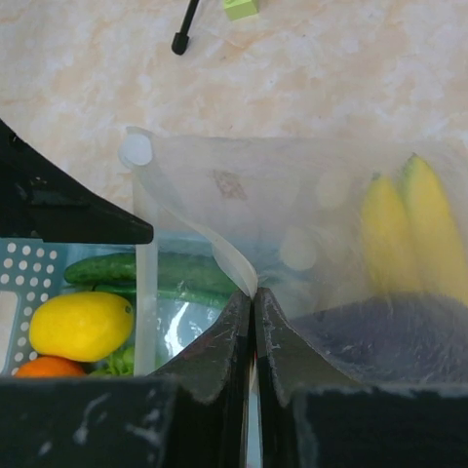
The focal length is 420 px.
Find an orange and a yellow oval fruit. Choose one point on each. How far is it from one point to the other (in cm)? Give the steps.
Orange: at (48, 366), depth ≈ 38.4 cm
Yellow oval fruit: at (83, 321), depth ≈ 36.6 cm
Difference in the image plane ≈ 6.0 cm
Depth difference = 38.4 − 36.6 = 1.8 cm
Total distance = √(difference in the image plane² + depth difference²) = √(6.0² + 1.8²) = 6.3 cm
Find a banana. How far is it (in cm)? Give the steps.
Pixel: (384, 219)
Opposite edges: (362, 240), (409, 231)
Size in pixels = √((409 − 362)² + (240 − 231)²) = 48 px
Real size ≈ 3.7 cm
Distance from the camera = focal length × real size / size in pixels = 420 × 3.7 / 48 = 32.4 cm
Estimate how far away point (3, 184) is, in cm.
17.2
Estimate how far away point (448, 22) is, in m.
0.368
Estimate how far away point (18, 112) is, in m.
0.534
